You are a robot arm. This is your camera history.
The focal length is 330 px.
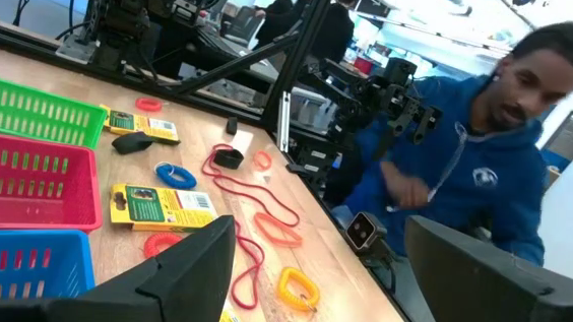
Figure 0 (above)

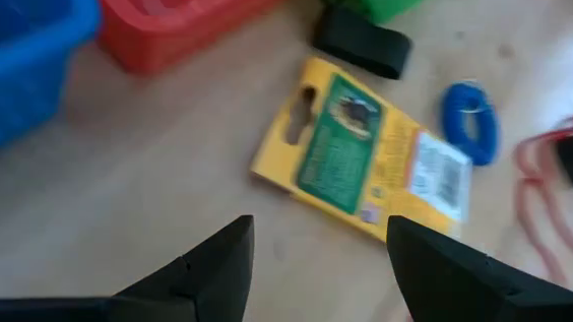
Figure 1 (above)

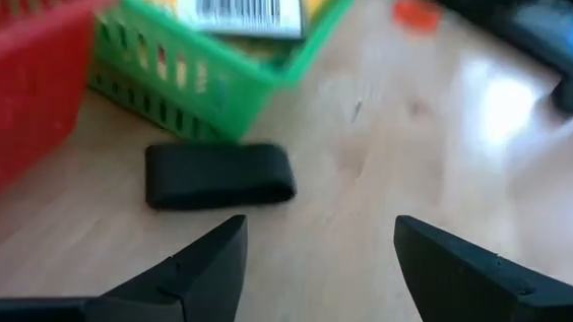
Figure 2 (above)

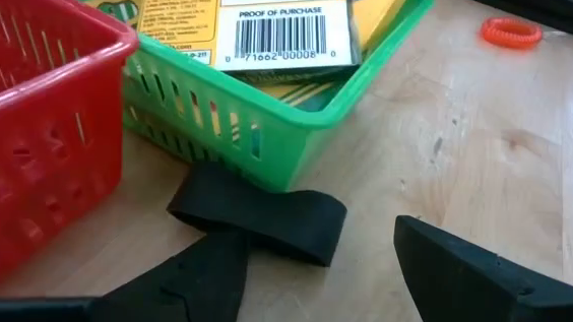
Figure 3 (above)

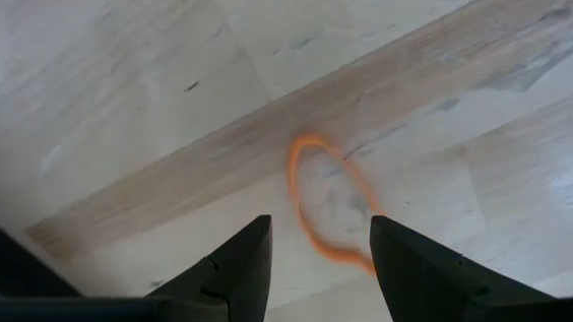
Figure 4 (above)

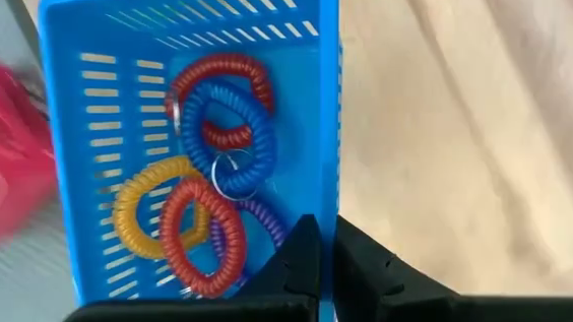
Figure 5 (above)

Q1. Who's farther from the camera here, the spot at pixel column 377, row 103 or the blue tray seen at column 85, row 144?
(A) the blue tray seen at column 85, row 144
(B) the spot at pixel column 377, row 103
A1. B

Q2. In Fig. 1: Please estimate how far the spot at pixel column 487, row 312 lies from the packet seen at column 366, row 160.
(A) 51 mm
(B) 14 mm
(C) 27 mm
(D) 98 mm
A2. D

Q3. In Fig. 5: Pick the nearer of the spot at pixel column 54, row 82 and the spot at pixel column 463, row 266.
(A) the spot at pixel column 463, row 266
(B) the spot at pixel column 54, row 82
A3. B

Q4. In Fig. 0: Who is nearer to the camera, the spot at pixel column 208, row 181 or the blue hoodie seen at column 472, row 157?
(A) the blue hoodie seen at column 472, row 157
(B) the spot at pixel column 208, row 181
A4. B

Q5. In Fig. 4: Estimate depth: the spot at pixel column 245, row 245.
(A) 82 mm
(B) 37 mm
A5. A

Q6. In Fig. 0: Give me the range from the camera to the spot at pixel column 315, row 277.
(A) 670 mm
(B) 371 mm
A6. B

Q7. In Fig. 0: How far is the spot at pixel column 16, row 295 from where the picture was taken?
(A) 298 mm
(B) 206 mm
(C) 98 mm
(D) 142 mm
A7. B

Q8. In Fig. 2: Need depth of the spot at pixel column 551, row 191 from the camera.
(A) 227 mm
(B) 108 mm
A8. A

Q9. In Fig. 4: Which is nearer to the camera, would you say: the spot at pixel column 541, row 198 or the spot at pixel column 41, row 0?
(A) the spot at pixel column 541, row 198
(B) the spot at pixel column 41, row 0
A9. B

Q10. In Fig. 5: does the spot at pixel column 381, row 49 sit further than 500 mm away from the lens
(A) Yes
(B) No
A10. B

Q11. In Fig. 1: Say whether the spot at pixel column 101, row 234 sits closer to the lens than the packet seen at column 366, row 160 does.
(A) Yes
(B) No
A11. A

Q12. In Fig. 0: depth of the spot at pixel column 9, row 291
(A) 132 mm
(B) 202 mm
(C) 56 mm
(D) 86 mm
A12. B

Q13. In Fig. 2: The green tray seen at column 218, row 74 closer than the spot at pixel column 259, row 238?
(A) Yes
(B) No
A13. A

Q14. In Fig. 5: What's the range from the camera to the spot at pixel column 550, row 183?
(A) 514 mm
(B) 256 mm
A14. B

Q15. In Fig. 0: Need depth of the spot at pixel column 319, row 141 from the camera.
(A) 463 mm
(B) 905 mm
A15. B

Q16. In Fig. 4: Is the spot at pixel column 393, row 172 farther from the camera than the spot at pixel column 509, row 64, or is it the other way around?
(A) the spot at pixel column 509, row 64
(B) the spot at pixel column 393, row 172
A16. B

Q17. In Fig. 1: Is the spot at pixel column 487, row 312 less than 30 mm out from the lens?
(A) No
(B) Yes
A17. A

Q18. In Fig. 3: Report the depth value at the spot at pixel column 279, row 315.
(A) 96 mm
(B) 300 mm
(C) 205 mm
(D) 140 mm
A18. A

